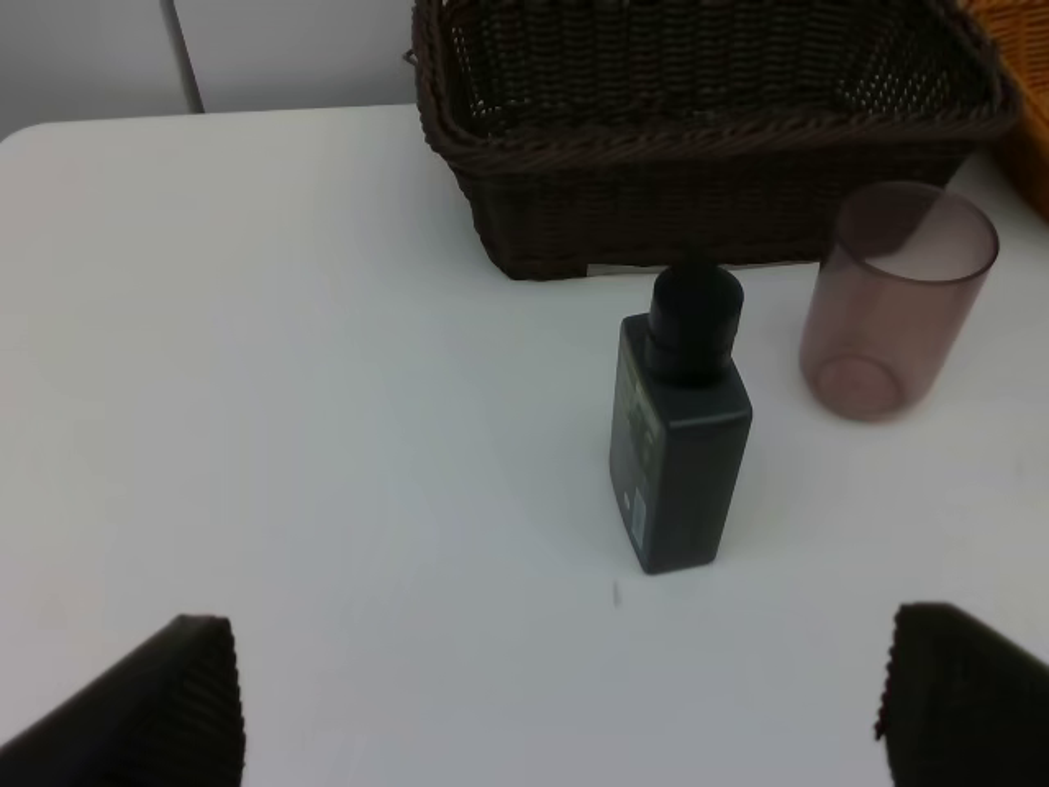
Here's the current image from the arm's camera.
From the camera's viewpoint, the closer of the pump bottle at (679, 435) and the cup at (895, 302) is the pump bottle.
Tip to tip, the cup at (895, 302) measures about 11.2 cm.
The z-distance from the camera to the dark basket at (707, 197) is 50.3 cm.
